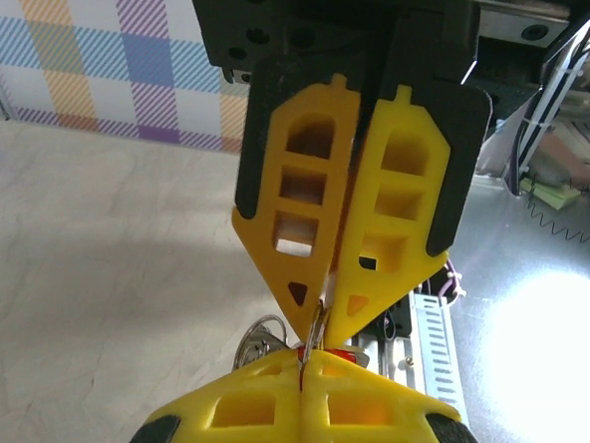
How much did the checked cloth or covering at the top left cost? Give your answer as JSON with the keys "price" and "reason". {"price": null, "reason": "I can't tell what it cost from a photo."}
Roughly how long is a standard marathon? About 42 kilometres.
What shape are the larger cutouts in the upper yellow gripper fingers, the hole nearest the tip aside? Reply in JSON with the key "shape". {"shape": "roughly rectangular"}
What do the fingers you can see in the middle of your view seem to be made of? They seem to be made of plastic.
How much is the distance from the spot @ 304,353 to point 318,288? Roughly is fine. 16 mm or so.
